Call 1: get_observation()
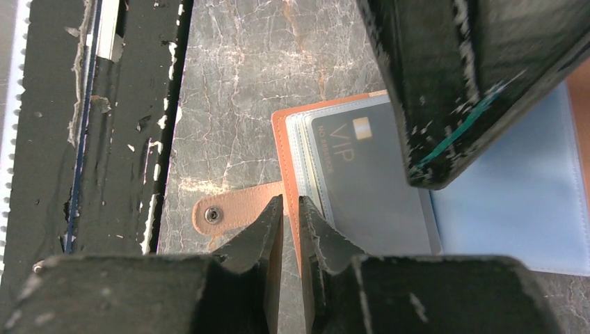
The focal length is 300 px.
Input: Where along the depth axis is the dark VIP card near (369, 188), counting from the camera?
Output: 15.5 centimetres
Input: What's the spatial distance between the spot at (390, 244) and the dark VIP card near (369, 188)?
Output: 3.1 centimetres
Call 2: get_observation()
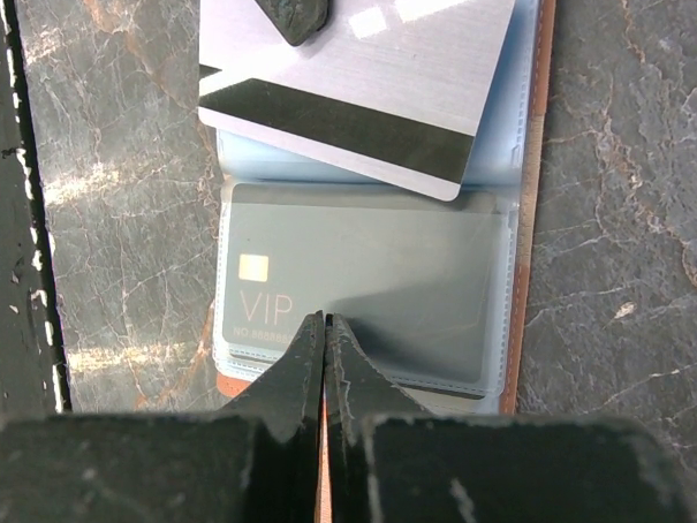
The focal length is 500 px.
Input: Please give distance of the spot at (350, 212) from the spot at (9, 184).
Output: 17.8 centimetres
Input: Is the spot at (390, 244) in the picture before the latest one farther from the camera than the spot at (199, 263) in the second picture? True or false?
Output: false
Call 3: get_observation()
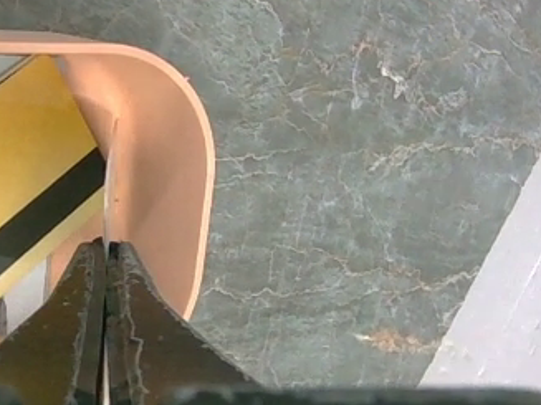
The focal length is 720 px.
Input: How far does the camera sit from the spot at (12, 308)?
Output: 20.7 centimetres
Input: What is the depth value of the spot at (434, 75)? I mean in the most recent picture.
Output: 32.8 centimetres
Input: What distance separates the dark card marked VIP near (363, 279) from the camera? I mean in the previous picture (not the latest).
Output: 14.6 centimetres
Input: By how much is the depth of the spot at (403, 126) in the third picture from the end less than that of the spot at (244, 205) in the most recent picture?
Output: 17.7 centimetres
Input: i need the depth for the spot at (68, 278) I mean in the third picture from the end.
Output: 3.3 centimetres
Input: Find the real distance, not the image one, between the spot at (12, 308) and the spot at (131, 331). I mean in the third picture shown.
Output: 12.8 centimetres
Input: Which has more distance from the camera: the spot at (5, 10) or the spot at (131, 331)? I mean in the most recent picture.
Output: the spot at (5, 10)
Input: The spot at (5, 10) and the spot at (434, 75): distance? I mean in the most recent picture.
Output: 19.9 centimetres
